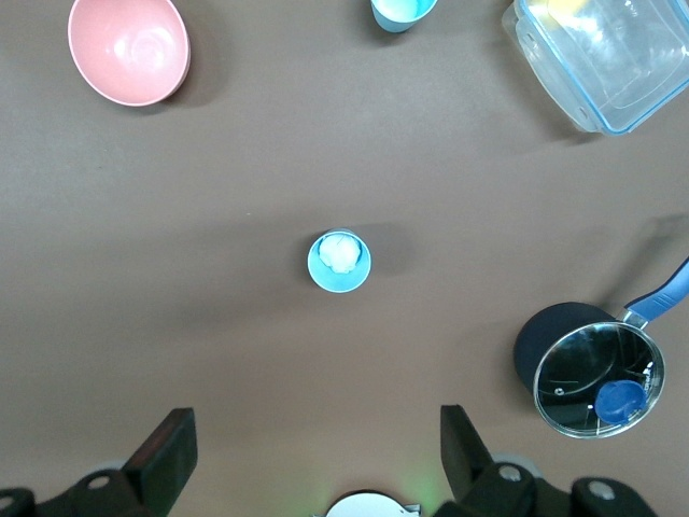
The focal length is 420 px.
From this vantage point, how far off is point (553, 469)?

0.679 m.

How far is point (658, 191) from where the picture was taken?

0.560 m.

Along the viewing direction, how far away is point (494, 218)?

0.572 m.

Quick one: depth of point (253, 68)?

0.526 m.

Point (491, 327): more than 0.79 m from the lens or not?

No.

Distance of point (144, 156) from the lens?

0.555 m.

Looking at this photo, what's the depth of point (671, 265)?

0.587 m.

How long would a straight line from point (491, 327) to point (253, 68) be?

0.486 m.

